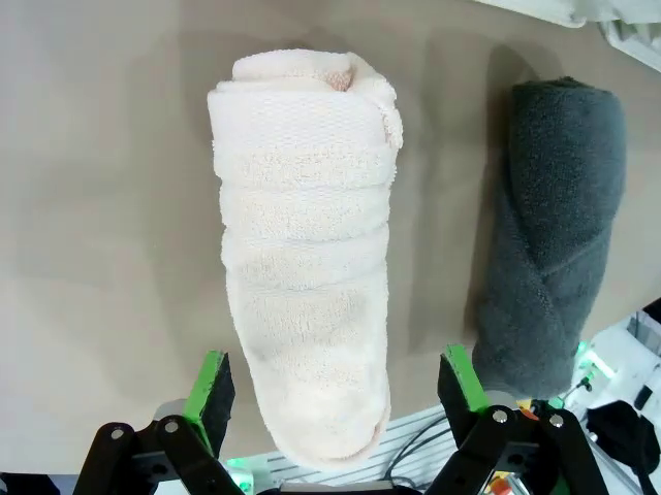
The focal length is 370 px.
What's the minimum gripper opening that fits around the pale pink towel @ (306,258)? 68 mm
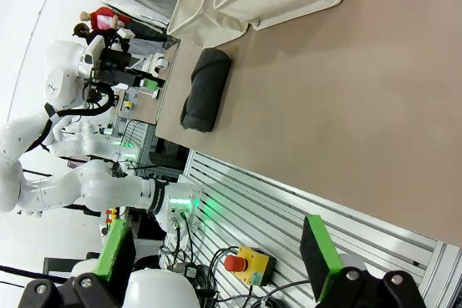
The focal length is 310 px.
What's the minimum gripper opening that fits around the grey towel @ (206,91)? 78 mm
